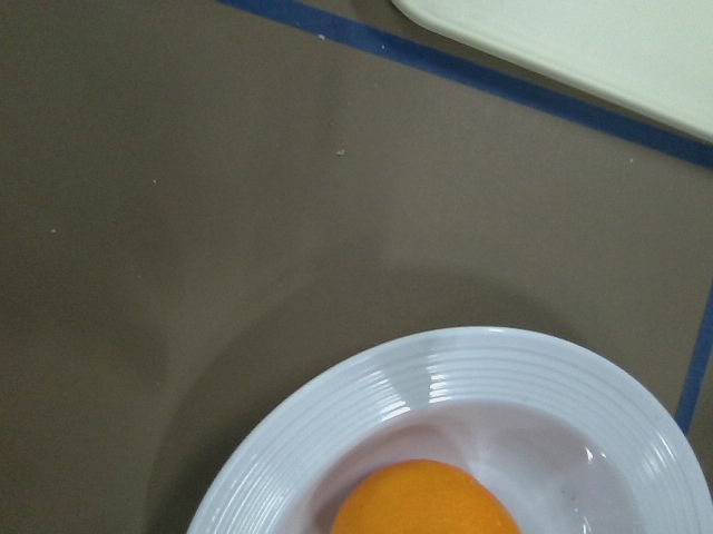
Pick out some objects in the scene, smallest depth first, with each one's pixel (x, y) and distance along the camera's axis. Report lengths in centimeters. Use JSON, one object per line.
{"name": "white bowl", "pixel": [569, 442], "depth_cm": 20.7}
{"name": "white plastic tray", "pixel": [653, 59], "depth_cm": 22.5}

